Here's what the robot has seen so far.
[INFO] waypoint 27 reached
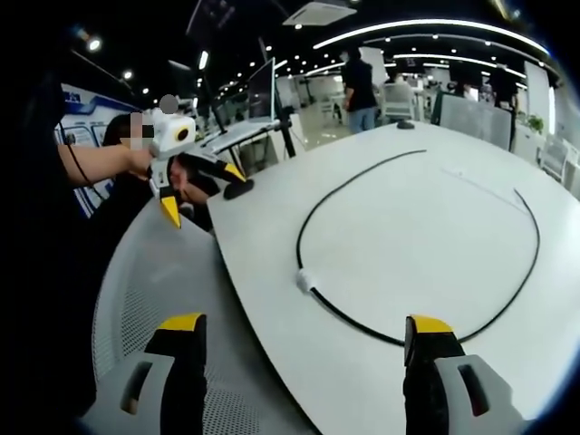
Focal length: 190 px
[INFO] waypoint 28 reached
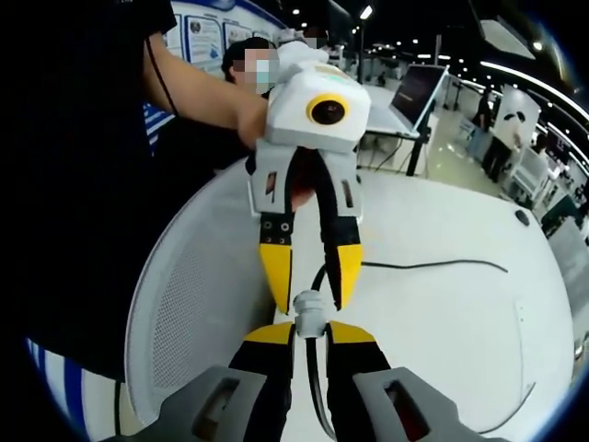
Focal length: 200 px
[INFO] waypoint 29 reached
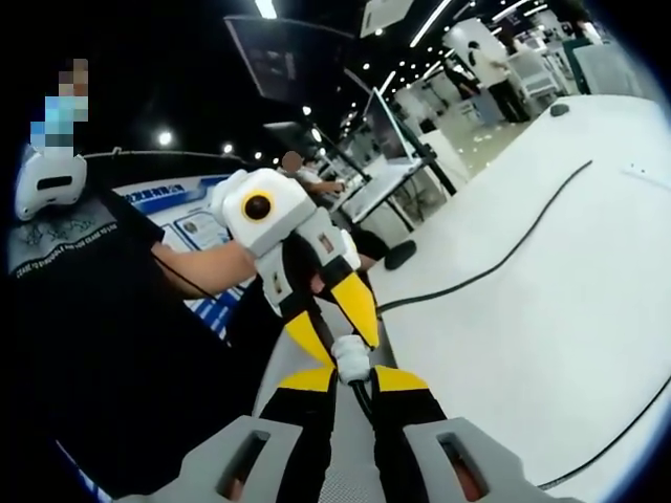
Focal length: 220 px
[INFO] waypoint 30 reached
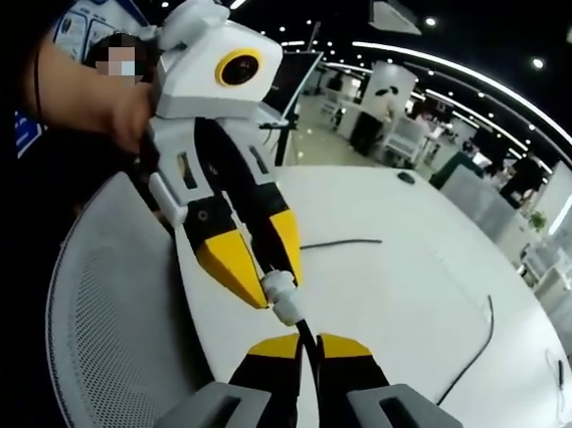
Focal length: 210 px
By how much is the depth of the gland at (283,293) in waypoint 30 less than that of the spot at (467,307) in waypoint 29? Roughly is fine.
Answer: 191 millimeters.
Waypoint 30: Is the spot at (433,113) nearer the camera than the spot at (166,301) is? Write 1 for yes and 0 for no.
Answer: 0
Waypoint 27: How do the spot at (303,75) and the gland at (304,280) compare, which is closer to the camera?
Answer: The gland at (304,280).
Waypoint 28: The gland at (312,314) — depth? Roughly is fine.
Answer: 112 millimeters.
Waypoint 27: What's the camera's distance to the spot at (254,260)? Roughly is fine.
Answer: 321 millimeters.
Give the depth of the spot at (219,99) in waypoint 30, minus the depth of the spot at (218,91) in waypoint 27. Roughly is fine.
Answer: -3781 millimeters.
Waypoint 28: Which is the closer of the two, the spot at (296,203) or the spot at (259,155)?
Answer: The spot at (259,155).
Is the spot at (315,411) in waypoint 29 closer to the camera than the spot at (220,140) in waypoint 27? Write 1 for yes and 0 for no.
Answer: 1
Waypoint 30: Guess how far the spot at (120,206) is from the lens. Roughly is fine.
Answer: 244 millimeters.
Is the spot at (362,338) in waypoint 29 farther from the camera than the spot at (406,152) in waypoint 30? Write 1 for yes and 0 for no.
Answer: 0
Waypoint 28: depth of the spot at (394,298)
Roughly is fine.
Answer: 301 millimeters.
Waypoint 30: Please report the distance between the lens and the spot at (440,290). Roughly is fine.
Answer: 381 millimeters.
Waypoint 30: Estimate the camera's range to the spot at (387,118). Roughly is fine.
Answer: 3010 millimeters.
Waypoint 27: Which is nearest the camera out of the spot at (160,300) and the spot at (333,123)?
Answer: The spot at (160,300).
